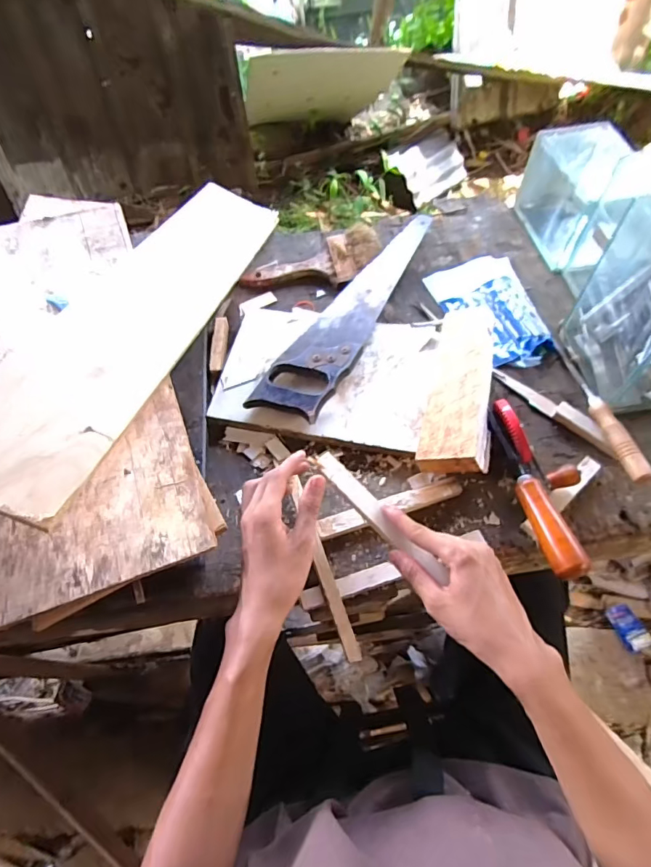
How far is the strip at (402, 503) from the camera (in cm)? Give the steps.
Opposite edges: (318, 531), (460, 485)
Actual size across the view ≈ 16.8 cm
Apparent size = √((460 - 318)² + (531 - 485)²) = 149 px
Focal length ≈ 460 px
Distance from the camera = focal length · actual size / apparent size = 460 · 16.8 / 149 = 51.9 cm
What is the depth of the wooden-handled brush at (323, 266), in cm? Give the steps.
Opposite edges: (242, 287), (372, 227)
Actual size across the view ≈ 22.0 cm
Apparent size = √((372 - 242)² + (287 - 227)²) = 143 px
Distance from the camera = focal length · actual size / apparent size = 460 · 22.0 / 143 = 70.8 cm
